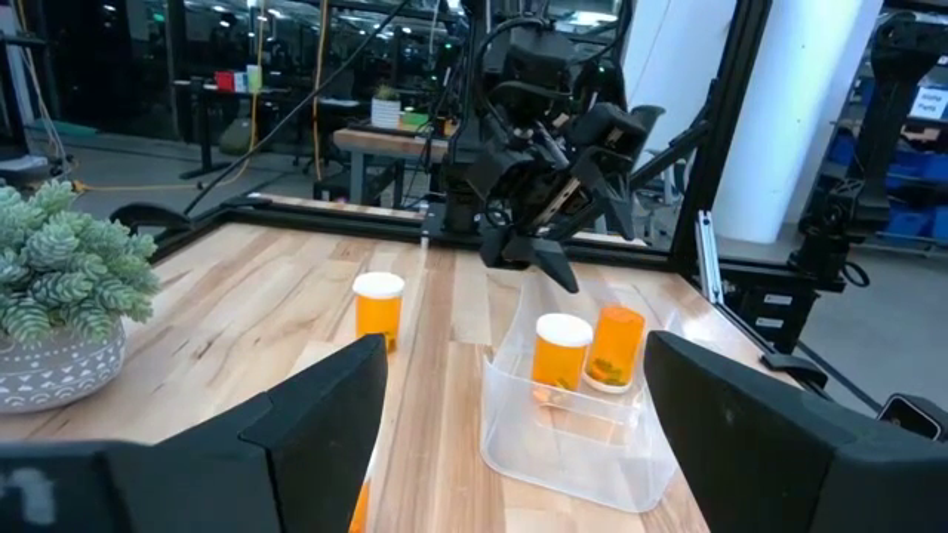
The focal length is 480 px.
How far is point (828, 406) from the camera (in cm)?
6.8
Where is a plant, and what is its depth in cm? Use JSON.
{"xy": [77, 276], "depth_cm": 30.2}
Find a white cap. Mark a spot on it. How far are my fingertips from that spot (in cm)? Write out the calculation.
Where the fingertips would meet: pixel (522, 355), depth ≈ 11.0 cm
White cap: pixel (565, 330), depth ≈ 38.9 cm
Ahead = object depth - fingertip depth = 38.9 - 11.0 = 27.9 cm
Right of the fingertips ≈ 6.0 cm
Down from the fingertips ≈ 2.9 cm
Straight-line distance = sqrt(ahead^2 + right^2 + down^2) = sqrt(27.9^2 + 6.0^2 + 2.9^2) = 28.7 cm
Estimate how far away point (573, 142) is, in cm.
40.6
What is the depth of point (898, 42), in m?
0.65
